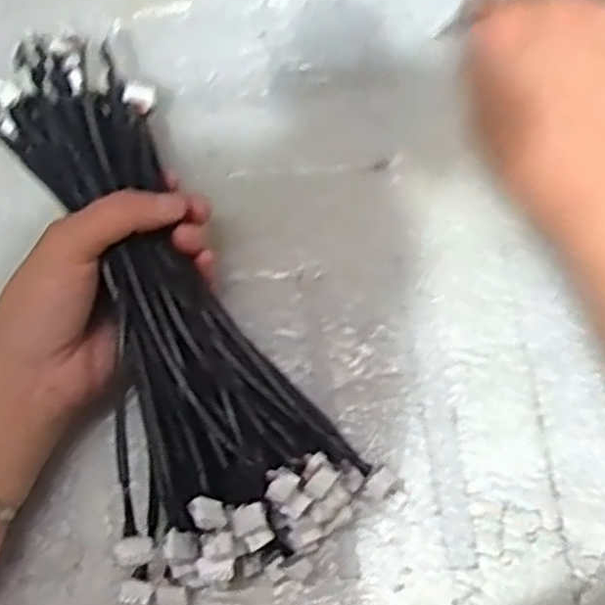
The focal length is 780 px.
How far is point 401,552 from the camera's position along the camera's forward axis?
359 millimetres

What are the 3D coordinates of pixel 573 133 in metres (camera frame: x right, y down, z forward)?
(0.106, -0.066, 0.302)

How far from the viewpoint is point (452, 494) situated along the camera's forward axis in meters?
0.36

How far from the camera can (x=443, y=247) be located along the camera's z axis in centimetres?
40.3

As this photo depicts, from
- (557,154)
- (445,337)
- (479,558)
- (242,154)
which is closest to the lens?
(557,154)

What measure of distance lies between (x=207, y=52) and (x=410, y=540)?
29.1 centimetres

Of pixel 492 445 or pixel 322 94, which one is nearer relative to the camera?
pixel 492 445

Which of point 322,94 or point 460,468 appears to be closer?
point 460,468

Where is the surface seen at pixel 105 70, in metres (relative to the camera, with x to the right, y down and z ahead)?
(-0.098, -0.115, 0.399)

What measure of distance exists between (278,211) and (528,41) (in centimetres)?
15.9

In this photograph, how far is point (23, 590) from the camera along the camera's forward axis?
367mm

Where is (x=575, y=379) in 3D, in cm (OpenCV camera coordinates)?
(13.3, 3.7, 37.4)

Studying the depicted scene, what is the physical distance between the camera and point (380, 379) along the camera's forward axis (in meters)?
0.39

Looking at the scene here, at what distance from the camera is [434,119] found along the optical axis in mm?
416

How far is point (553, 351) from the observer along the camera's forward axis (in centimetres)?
38.1

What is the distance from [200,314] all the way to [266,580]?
0.12 meters

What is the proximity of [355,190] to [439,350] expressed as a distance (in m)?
0.10

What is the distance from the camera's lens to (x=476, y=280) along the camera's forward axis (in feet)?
1.30

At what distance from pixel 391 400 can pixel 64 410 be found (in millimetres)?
152

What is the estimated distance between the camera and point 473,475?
14.45 inches

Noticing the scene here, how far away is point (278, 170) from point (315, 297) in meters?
0.07

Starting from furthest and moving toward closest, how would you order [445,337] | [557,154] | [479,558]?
1. [445,337]
2. [479,558]
3. [557,154]

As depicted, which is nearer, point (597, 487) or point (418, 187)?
point (597, 487)
